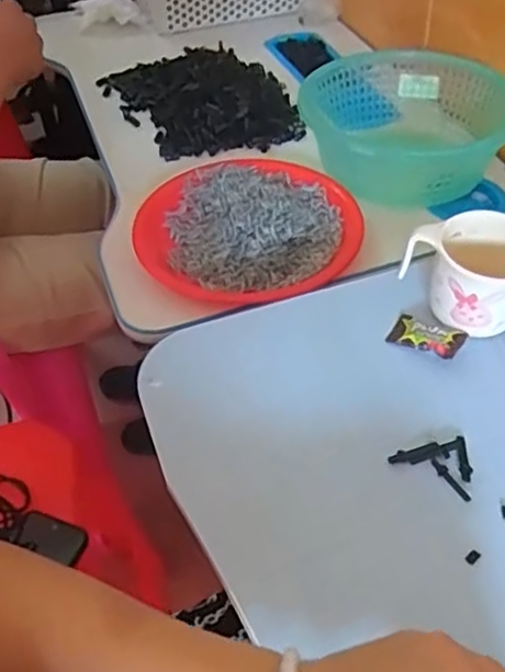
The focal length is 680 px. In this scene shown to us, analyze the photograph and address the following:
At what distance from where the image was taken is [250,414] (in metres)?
0.489

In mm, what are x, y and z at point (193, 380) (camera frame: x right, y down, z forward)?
(-43, 33, 508)

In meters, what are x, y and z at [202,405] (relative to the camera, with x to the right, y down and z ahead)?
(-0.036, 0.049, 0.495)

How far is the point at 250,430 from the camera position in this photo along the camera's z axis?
1.585 feet

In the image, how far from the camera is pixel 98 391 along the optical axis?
1.490m

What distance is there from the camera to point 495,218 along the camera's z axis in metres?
0.511

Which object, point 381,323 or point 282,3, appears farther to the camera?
point 282,3

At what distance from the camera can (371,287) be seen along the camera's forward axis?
558mm

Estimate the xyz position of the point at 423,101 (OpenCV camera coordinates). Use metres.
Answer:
(0.215, -0.296, 0.839)

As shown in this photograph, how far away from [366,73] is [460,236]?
38.2 centimetres

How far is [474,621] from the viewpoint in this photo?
1.274 feet

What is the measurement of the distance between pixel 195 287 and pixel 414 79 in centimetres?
40.0

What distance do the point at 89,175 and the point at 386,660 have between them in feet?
3.031

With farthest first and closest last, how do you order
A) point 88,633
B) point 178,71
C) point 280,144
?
point 178,71
point 280,144
point 88,633

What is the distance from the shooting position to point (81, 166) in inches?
43.69

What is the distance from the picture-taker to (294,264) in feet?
2.199

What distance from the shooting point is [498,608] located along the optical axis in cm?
39.1

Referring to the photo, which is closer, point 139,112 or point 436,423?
point 436,423

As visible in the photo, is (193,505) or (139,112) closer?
(193,505)

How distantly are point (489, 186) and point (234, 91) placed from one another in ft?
1.146

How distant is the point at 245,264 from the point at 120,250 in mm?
134

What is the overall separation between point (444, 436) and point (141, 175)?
54.1cm

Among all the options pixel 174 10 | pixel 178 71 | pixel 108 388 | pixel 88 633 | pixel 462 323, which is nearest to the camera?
pixel 88 633
